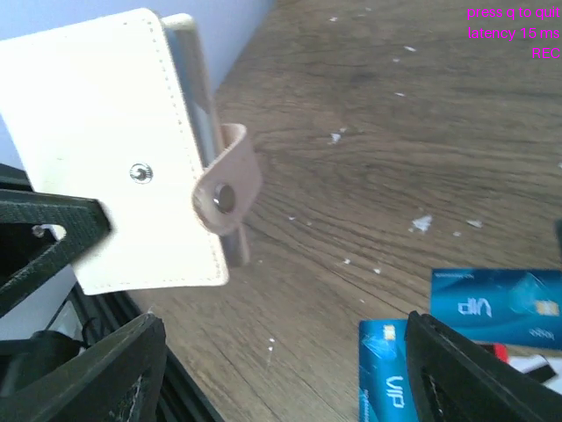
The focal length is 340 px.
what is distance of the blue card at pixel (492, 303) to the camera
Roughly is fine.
248 millimeters.
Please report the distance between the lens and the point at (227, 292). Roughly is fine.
411 millimeters.
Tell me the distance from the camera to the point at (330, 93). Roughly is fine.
465 millimeters.
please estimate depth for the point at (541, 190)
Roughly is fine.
262 millimeters.
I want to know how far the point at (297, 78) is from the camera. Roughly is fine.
528 millimeters.
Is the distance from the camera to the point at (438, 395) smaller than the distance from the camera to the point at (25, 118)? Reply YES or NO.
YES.
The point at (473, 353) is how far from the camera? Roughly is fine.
67 millimeters.
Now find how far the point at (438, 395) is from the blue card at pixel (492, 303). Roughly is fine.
208 millimeters.
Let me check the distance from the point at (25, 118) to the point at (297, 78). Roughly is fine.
453 millimeters.
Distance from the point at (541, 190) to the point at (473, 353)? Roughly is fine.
259 millimeters.
